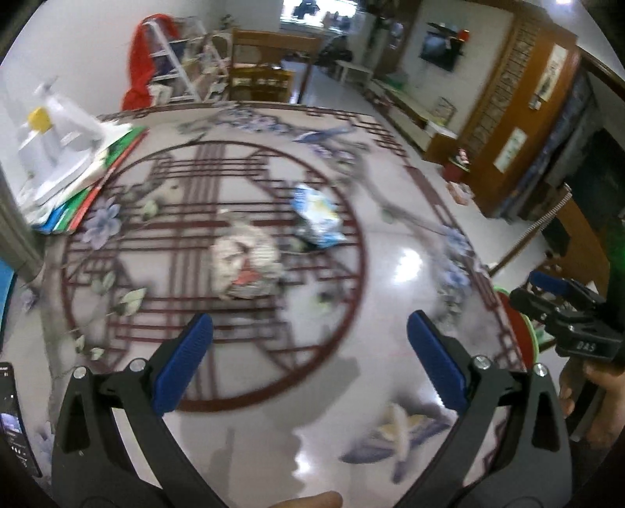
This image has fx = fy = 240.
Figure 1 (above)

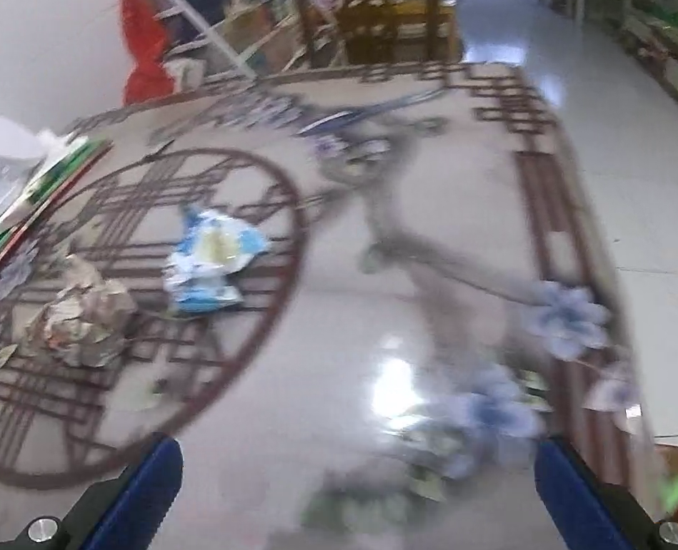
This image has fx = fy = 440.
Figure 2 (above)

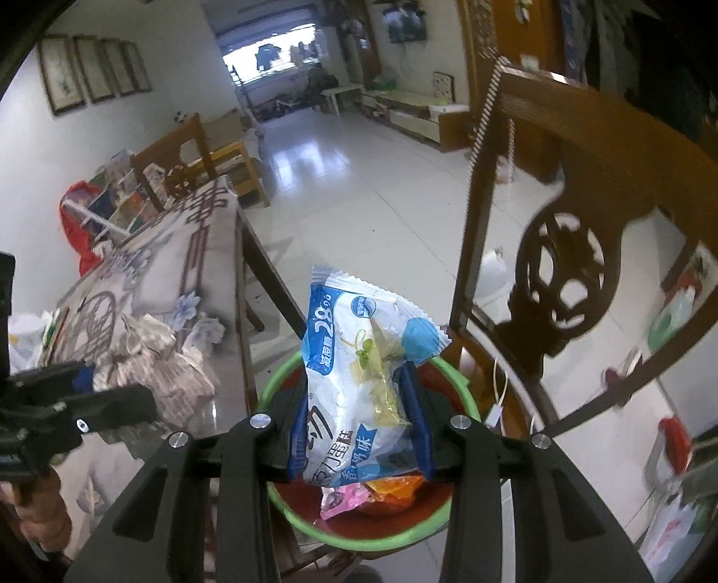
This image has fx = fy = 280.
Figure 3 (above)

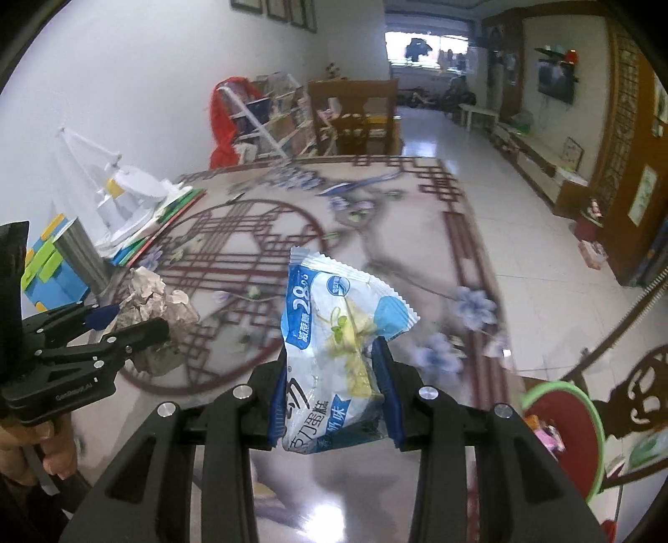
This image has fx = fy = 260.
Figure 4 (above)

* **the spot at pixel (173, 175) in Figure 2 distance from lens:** 0.488 meters
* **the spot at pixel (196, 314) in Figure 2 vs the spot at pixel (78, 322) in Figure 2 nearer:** The spot at pixel (78, 322) in Figure 2
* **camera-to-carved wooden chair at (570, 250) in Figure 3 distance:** 0.269 meters
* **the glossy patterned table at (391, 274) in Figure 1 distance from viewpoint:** 0.297 meters
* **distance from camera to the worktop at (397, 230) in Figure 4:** 0.400 meters
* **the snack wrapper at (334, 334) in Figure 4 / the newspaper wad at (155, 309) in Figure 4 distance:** 0.141 meters
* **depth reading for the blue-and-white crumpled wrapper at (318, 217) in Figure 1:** 0.284 meters
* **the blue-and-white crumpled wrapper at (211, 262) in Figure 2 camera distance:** 0.308 meters
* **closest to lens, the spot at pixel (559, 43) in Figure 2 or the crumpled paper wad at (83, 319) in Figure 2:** The crumpled paper wad at (83, 319) in Figure 2
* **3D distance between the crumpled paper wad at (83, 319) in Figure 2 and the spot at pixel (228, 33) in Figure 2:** 1.113 meters
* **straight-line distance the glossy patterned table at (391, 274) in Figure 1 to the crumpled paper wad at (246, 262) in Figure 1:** 0.186 meters
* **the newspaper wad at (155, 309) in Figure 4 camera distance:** 0.154 meters
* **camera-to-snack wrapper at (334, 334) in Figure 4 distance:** 0.100 meters
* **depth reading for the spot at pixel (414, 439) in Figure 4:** 0.062 meters
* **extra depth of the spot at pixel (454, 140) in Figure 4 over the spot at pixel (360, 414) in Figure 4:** 2.819 meters
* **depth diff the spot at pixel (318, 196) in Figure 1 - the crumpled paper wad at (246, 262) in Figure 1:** 0.104 meters
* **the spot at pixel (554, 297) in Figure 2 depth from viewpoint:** 0.279 meters
